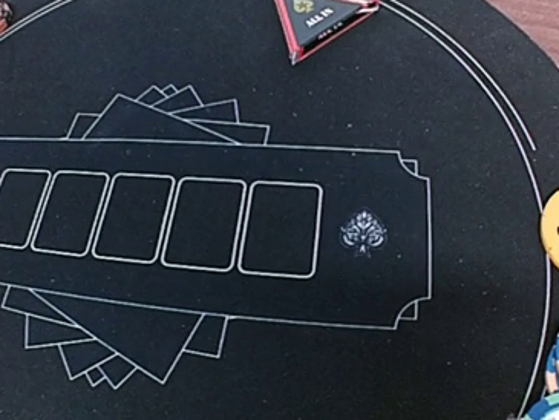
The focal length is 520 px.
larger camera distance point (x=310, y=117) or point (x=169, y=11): point (x=169, y=11)
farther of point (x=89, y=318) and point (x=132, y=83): point (x=132, y=83)
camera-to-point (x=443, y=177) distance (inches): 9
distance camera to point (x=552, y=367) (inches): 7
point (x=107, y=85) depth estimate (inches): 11
